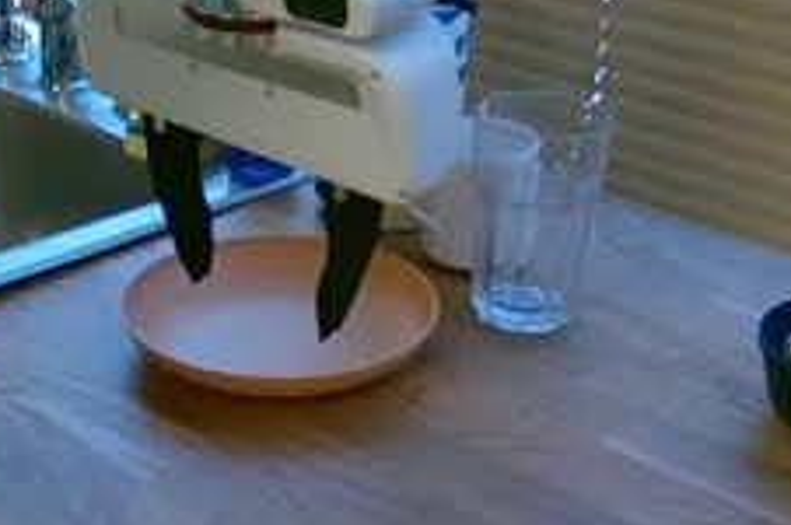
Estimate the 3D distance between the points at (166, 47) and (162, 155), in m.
0.066
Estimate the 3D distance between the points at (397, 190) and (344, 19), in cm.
8.1
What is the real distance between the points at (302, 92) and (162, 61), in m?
0.082
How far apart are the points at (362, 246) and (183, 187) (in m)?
0.101
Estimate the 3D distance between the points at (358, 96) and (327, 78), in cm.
1.7
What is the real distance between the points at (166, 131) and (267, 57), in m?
0.091
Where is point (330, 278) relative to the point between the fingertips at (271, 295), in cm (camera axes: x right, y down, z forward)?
2.9, -0.3, -5.2
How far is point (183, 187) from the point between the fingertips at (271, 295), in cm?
7.1
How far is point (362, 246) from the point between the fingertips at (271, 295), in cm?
7.4
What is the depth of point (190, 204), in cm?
69.2
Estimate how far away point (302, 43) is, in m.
0.567
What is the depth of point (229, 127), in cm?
63.5
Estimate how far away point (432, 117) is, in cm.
57.0
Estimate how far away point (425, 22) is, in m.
0.565
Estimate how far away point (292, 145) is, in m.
0.615
